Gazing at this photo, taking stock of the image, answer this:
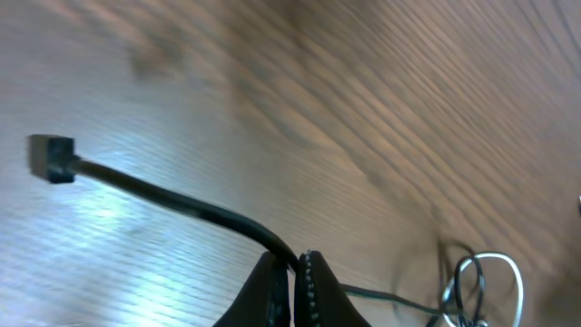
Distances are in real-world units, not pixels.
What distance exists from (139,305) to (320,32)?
9.53 inches

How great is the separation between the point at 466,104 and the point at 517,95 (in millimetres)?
62

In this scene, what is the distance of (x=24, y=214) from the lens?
18.4 centimetres

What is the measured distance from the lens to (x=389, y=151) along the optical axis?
0.823 feet

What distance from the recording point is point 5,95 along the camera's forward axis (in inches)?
6.56

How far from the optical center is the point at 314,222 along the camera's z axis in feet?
0.81

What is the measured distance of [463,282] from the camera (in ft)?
1.06

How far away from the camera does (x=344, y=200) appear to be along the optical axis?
0.25 metres

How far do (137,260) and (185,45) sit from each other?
0.502ft

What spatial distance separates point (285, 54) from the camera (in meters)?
0.21

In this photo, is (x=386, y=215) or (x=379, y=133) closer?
(x=379, y=133)

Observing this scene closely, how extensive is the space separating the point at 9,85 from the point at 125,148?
0.220 ft

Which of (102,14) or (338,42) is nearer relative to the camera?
(102,14)

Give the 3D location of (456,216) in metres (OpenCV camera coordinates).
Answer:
(0.164, 0.053, 0.294)

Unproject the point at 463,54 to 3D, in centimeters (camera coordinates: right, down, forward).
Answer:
(14.5, -9.3, 24.9)

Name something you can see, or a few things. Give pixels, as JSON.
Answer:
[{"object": "white cable", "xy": [520, 288]}]

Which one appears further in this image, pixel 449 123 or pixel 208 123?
pixel 449 123

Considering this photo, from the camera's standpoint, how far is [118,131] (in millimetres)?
187
